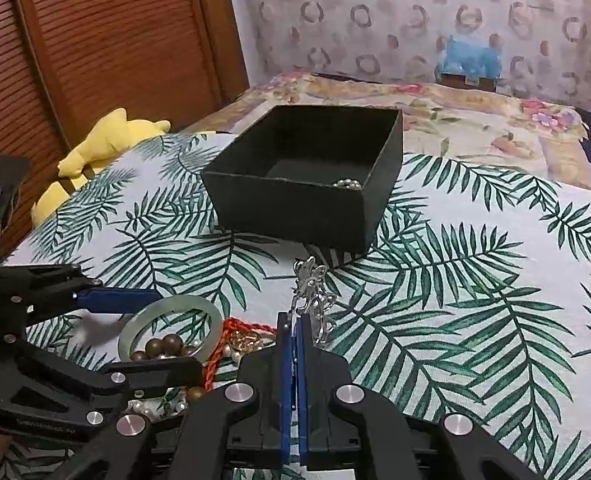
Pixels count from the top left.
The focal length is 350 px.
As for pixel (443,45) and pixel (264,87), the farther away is pixel (443,45).
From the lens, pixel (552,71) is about 4 ft away.
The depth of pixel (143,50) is 3 ft.
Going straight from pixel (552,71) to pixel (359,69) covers 4 ft.
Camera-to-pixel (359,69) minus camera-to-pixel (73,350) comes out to 6 ft.
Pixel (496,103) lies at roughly 3 ft from the camera.
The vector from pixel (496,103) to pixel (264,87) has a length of 3 ft.
